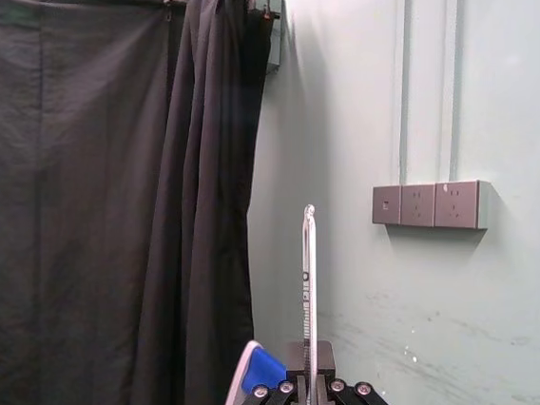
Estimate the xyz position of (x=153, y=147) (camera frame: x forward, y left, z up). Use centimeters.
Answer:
(121.7, 37.0, 17.3)

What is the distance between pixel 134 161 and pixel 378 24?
0.819 meters

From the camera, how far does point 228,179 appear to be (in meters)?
1.111

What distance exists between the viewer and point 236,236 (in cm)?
113.4

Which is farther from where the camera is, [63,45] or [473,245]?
[63,45]

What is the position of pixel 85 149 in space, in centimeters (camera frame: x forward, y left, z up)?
(120.7, 58.2, 16.5)

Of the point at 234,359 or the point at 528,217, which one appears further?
the point at 234,359

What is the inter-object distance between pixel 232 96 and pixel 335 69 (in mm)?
309

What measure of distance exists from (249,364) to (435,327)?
1.287 ft

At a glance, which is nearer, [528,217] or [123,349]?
[528,217]

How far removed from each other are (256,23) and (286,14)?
14.2 cm

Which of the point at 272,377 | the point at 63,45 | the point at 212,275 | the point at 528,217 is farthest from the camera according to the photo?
the point at 63,45

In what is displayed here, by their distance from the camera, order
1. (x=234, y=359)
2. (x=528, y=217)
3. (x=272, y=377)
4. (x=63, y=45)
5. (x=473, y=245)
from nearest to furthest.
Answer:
1. (x=272, y=377)
2. (x=528, y=217)
3. (x=473, y=245)
4. (x=234, y=359)
5. (x=63, y=45)

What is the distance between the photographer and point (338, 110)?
1054 millimetres

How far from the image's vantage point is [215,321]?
102.0 cm

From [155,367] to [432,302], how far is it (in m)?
0.790

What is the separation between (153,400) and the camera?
1067 mm

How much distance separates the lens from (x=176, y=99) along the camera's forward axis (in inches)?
46.09

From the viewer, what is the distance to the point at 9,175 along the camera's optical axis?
116.8 centimetres

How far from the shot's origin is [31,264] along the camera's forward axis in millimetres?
1170

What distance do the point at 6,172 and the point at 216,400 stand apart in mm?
922

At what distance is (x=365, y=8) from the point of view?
3.192 feet

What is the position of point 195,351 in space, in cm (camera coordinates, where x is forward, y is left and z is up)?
(97.6, 19.6, -39.3)
